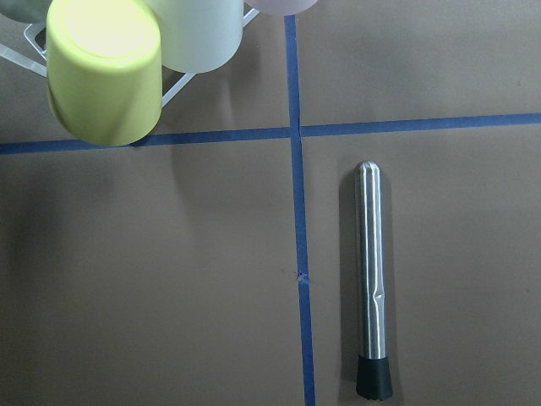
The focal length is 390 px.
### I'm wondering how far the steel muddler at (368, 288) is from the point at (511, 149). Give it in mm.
181 mm.

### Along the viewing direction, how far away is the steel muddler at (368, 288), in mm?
345 mm.

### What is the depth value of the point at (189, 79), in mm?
353 mm.

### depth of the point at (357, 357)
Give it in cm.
36.3 cm.

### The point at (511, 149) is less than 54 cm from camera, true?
Yes.

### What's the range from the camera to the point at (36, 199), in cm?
36.0 cm.

